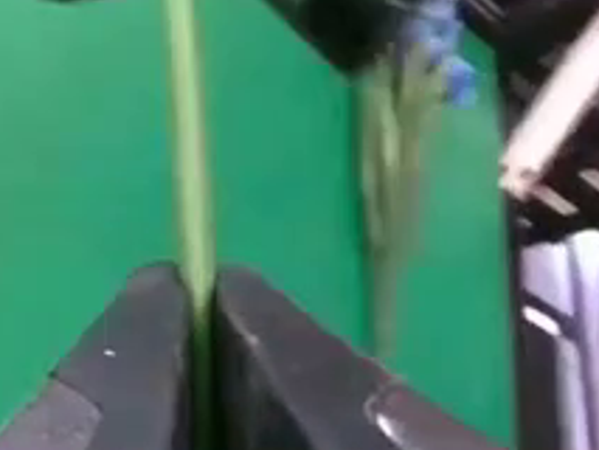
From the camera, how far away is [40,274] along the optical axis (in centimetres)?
33.5

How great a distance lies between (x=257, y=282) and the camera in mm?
101

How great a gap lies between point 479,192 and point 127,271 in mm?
290

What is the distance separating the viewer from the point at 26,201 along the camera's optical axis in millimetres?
340

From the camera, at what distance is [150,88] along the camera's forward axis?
408 millimetres

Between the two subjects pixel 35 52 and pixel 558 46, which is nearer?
pixel 35 52

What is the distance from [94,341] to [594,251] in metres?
2.66

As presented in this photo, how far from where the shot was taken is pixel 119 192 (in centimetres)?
37.6

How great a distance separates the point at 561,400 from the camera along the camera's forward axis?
2.32 meters

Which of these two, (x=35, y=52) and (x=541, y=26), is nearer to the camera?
(x=35, y=52)

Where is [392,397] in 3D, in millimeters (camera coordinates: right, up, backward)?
(7, -13, -75)

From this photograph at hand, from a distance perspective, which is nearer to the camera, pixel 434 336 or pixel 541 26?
pixel 434 336

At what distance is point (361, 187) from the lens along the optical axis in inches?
19.84

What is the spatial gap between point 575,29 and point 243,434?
23.80 inches

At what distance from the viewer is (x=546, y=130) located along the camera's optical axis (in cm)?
62.8

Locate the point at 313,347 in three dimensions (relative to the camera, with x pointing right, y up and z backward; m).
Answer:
(0.001, -0.011, -0.084)

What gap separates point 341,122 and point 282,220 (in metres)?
0.09
